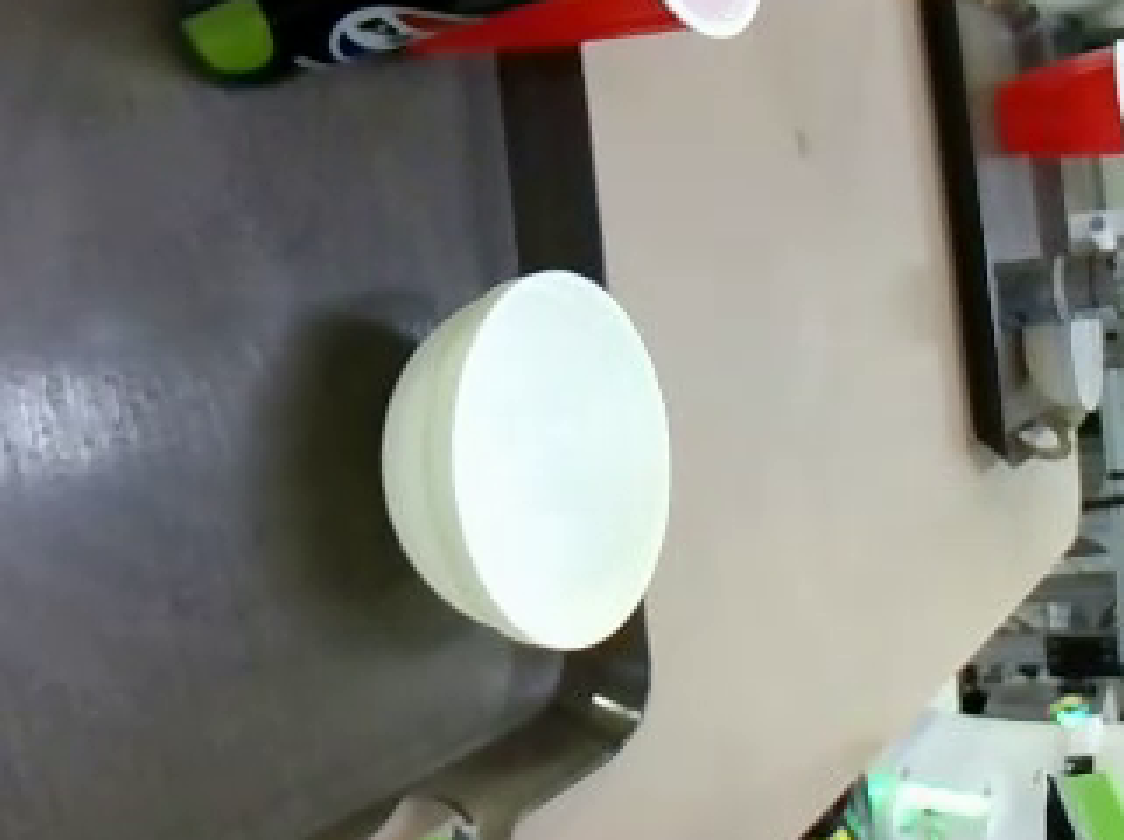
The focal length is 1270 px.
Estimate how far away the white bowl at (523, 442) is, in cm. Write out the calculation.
Physical span: about 10.5 cm
Opposite edges: (525, 278), (525, 642)
Apparent span = 642 - 278 = 364 px
Depth = focal length * physical span / apparent span = 1270 * 10.5 / 364 = 36.6 cm
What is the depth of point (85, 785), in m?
0.288
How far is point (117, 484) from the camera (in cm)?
30.6
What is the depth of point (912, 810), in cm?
107.6
